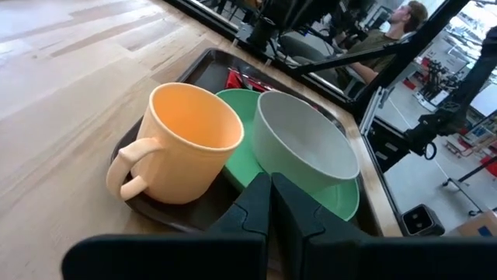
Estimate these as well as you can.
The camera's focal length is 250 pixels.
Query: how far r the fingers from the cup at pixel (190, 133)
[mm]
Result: 191 millimetres.
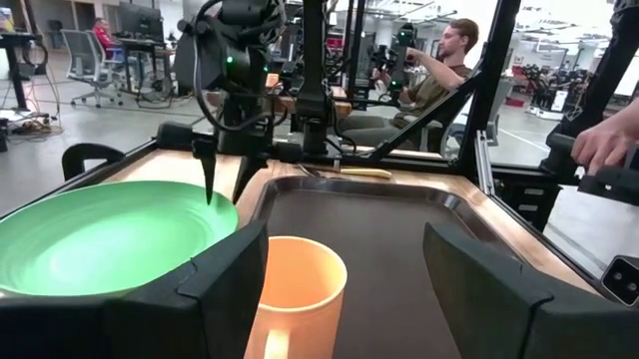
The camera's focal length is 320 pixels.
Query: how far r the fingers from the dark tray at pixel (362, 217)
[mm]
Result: 429 millimetres.
